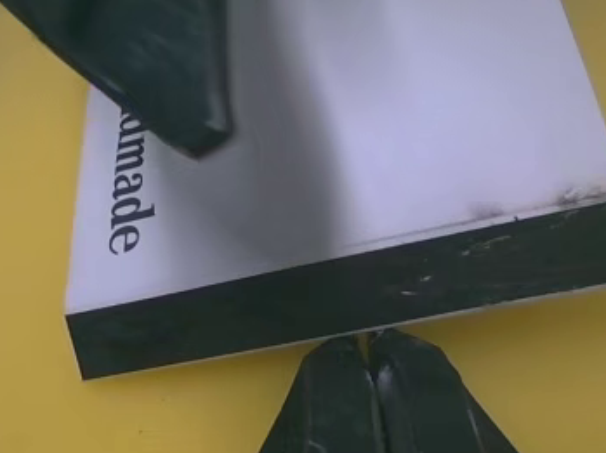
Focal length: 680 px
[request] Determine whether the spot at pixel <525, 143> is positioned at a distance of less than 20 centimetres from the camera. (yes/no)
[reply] yes
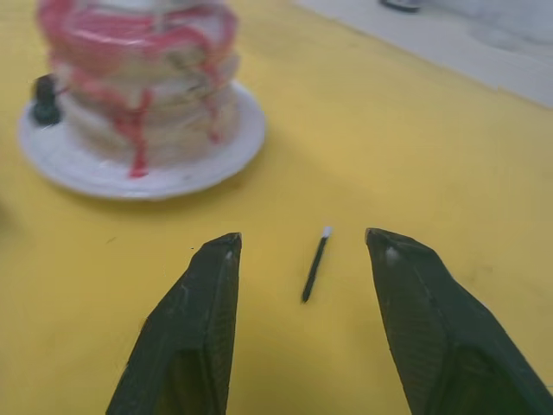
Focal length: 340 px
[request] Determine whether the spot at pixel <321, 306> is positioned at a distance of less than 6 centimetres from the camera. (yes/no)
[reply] no
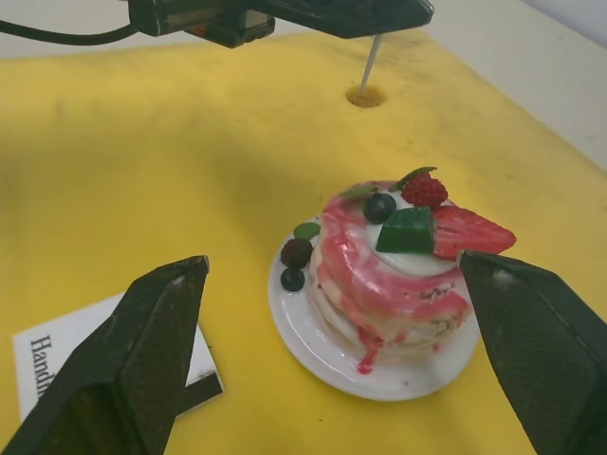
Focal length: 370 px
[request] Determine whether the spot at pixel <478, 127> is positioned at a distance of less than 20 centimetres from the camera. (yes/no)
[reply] no
